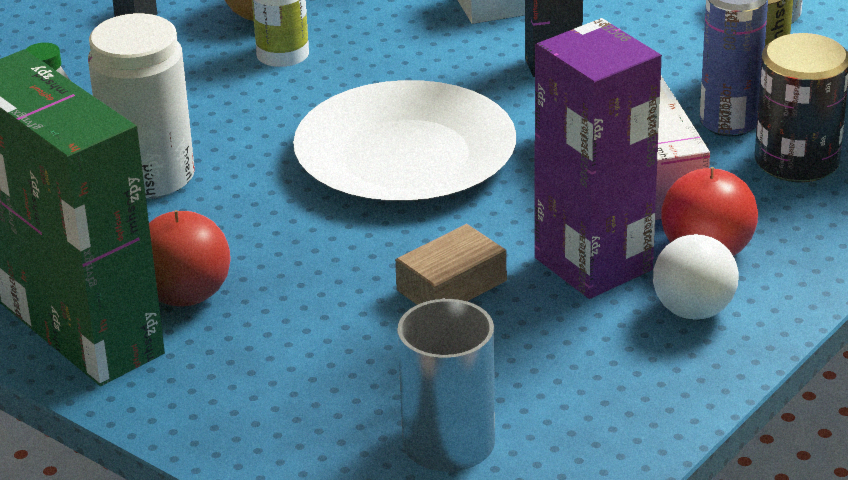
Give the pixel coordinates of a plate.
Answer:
[404, 140]

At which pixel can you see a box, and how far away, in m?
[75,223], 1.571 m

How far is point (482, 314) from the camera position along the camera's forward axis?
60.95 inches

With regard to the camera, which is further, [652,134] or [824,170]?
[824,170]

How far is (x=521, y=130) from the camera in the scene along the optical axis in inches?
76.44

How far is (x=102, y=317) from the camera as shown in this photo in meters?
1.627

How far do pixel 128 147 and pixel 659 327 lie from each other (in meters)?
0.442

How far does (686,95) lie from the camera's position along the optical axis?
198.3 centimetres

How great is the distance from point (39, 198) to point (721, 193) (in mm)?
539

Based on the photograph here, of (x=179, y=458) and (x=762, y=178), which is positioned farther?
(x=762, y=178)

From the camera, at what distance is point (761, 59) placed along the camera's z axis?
1.835 meters

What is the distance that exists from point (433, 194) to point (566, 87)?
0.220 metres

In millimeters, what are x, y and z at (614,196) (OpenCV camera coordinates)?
(149, -34, 1690)

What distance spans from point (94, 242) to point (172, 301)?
0.459 feet

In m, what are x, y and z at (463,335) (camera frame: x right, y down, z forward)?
(0.029, 0.070, 1.574)

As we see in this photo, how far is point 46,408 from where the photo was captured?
1.639 m

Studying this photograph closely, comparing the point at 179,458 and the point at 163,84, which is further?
the point at 163,84

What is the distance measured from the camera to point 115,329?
164.1 centimetres

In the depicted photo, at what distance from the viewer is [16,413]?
5.478 feet
